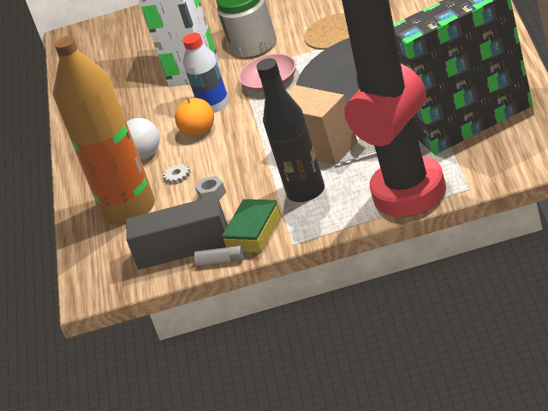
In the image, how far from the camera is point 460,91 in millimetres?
2703

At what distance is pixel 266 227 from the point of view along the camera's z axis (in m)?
2.67

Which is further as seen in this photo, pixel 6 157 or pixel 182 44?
pixel 6 157

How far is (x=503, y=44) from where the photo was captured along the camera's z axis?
2697 millimetres

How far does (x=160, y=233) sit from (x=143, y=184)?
150 mm

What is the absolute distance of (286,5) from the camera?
320.6cm

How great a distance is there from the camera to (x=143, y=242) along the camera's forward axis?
8.780ft

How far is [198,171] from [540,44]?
1.66 metres

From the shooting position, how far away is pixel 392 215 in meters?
2.64

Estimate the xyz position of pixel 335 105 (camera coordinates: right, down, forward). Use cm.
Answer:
(9.2, -15.0, 275.3)

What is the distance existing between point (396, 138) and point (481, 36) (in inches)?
8.74

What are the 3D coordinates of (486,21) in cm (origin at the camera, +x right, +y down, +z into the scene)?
(31.0, -26.8, 266.4)

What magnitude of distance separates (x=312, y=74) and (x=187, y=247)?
448mm

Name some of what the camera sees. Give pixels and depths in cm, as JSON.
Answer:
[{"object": "bottle", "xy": [288, 137], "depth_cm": 266.3}, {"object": "box", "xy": [464, 68], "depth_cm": 268.7}]

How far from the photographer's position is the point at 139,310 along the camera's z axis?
2.65 m

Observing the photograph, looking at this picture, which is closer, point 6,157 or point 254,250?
point 254,250

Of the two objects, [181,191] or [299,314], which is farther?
[299,314]

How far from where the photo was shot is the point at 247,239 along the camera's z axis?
2.65m
